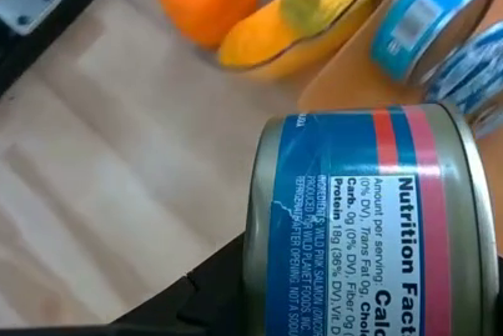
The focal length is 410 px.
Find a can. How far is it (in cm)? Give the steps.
Position in the image: (372, 260)
Endpoints: (245, 254), (494, 254)
Size in pixels = 494 - 245 = 249 px
Actual size ≈ 4.4 cm
Depth = focal length × actual size / size in pixels = 410 × 4.4 / 249 = 7.2 cm
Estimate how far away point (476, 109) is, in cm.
22.4
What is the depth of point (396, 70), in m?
0.26
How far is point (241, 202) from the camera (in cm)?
30.6
